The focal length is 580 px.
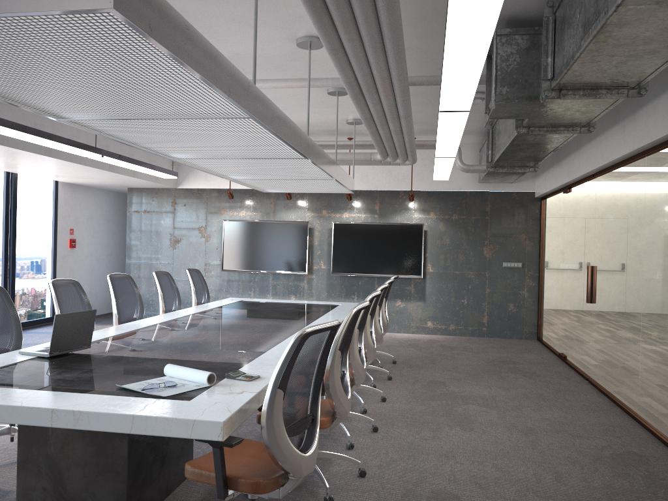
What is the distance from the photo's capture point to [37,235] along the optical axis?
32.5ft

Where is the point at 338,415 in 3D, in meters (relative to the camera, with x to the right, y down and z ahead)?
(0.03, 1.04, 3.64)

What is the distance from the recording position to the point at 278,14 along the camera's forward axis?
4.61m

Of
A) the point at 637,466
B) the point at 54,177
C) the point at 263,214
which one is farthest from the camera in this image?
the point at 263,214

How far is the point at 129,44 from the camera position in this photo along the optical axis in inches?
92.9

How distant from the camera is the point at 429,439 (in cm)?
459

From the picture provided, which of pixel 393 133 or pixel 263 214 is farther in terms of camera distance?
pixel 263 214

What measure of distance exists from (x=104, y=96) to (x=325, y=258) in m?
7.41

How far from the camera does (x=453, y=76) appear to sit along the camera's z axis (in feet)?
10.3

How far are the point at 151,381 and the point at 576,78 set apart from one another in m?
3.29

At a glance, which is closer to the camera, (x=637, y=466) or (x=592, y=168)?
(x=637, y=466)

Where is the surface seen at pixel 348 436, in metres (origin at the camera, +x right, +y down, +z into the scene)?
(0.11, 1.39, 4.34)

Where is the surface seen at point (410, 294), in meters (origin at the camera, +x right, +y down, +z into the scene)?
(1.36, 0.78, 10.24)

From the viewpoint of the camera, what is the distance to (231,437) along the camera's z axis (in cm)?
259

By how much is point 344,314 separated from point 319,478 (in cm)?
306

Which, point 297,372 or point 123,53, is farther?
point 297,372

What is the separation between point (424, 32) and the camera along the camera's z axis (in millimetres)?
4931

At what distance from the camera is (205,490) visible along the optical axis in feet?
11.6

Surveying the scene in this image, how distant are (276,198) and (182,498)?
25.0 feet

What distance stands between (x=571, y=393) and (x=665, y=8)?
4510mm

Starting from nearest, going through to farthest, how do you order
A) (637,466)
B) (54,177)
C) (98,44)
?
(98,44) < (637,466) < (54,177)

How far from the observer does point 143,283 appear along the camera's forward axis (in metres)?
11.0

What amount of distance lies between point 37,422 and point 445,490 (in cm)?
239
